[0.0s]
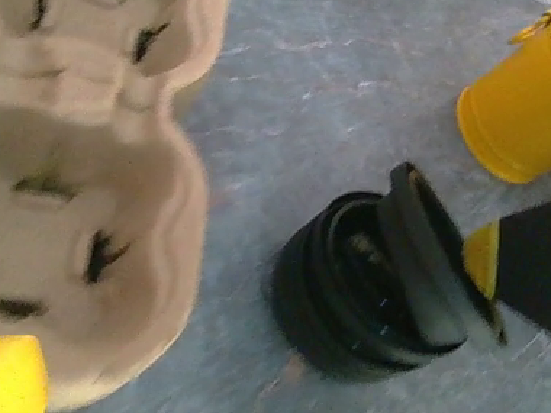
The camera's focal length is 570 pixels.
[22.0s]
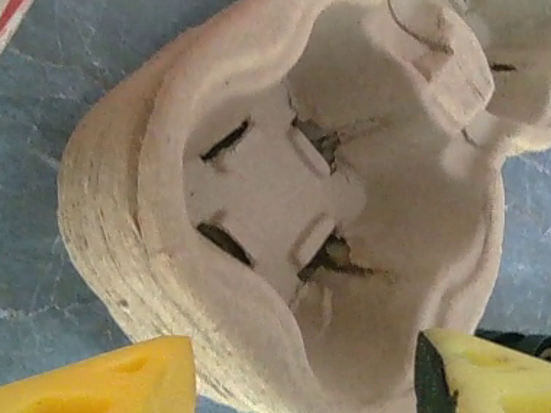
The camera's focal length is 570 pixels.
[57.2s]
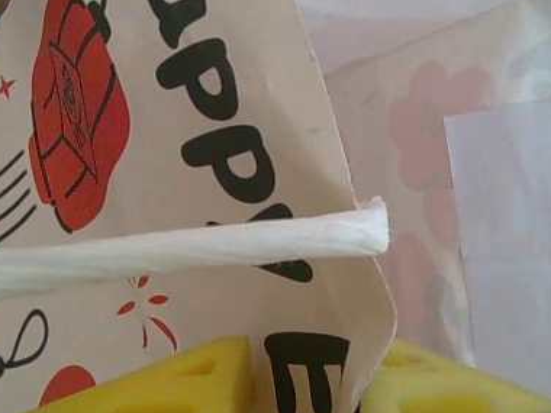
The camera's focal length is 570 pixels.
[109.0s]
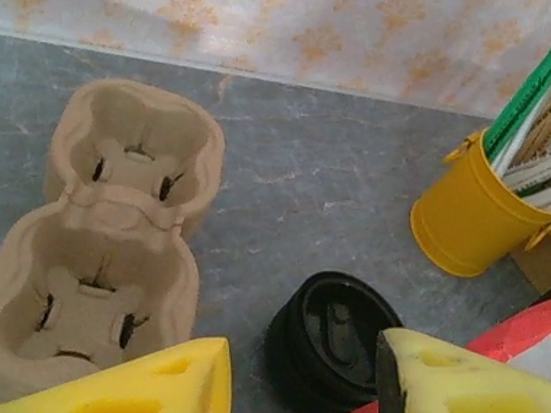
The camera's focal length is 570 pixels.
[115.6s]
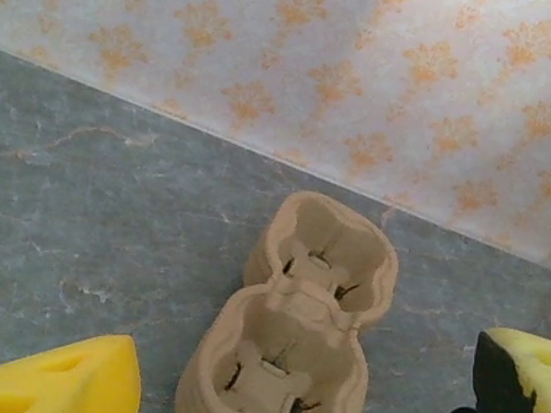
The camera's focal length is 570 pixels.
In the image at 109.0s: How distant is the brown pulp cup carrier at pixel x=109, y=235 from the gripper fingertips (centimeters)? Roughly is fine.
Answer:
26
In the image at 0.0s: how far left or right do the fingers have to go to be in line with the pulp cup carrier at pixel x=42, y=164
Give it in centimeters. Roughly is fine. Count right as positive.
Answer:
-10
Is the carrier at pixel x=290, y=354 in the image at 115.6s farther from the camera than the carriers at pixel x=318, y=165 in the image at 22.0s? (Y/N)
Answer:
Y
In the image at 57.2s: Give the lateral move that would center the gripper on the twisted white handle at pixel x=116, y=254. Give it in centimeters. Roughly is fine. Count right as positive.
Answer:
-2
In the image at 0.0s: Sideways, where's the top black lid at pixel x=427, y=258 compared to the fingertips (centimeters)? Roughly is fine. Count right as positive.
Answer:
5
